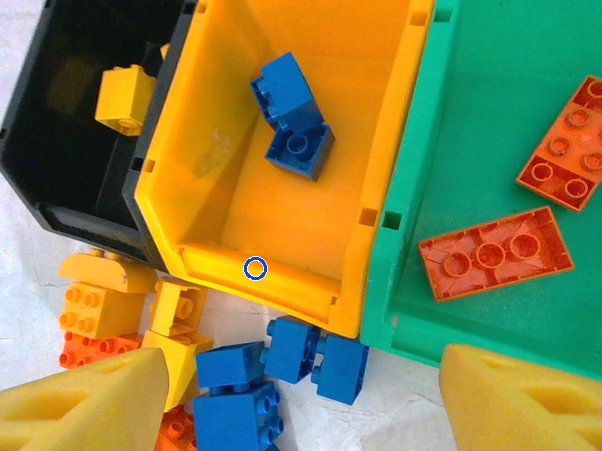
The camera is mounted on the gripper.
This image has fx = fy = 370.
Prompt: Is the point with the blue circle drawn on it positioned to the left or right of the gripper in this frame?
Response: left

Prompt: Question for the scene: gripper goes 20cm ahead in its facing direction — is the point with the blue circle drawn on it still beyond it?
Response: no

